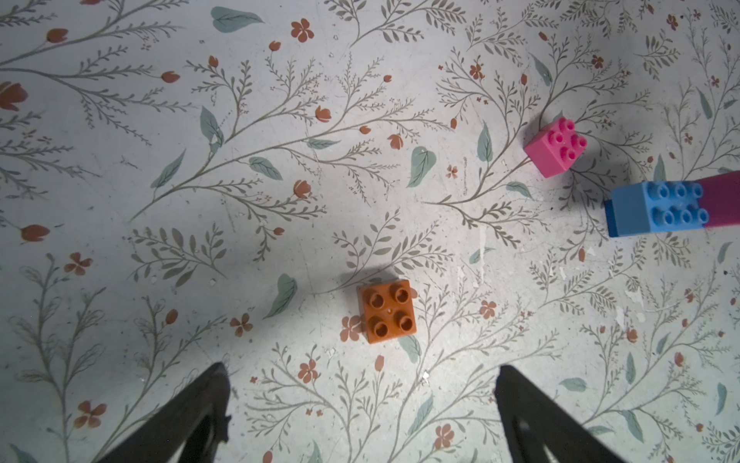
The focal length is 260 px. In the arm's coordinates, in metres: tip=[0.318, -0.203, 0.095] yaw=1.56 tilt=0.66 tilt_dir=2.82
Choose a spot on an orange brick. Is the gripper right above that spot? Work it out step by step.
Orange brick: at (387, 311)
Going straight down, the gripper lands at: (343, 333)
Offset right in the picture ≈ 0.024 m
Offset up in the picture ≈ 0.014 m
Picture right, in the arm's axes = (cos(yaw), sin(yaw)) = (cos(1.56), sin(1.56)) = (0.011, 1.000)
Picture up, in the arm's axes = (-sin(yaw), cos(yaw)) = (-1.000, 0.011)
Move = offset right · picture right + offset up · picture up = 0.024 · (0.011, 1.000) + 0.014 · (-1.000, 0.011) = (-0.014, 0.024) m
New position = tip + move = (0.318, -0.203) + (-0.014, 0.024) = (0.304, -0.179) m
Length of the move = √((-0.014)² + 0.024²) = 0.028 m
Lined up (within 0.02 m)? 0.028 ≥ 0.02, so no
